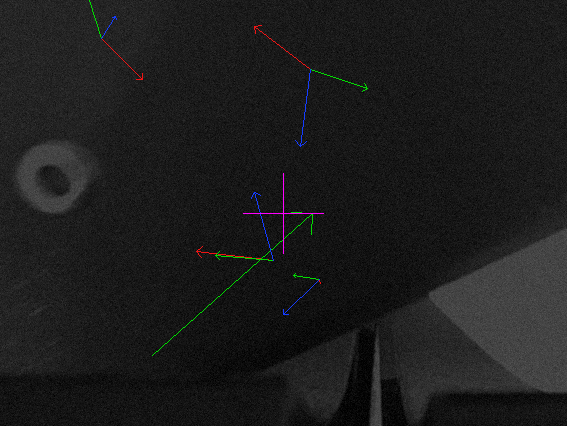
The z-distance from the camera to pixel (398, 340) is nine centimetres.
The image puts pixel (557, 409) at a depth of three centimetres.
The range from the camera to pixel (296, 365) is eight centimetres.
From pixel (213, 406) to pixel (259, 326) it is five centimetres.
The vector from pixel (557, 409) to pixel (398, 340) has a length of six centimetres.
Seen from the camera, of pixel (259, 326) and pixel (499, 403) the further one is pixel (259, 326).
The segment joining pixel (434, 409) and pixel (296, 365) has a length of five centimetres.
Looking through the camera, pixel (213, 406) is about four centimetres away.
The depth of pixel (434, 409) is four centimetres.
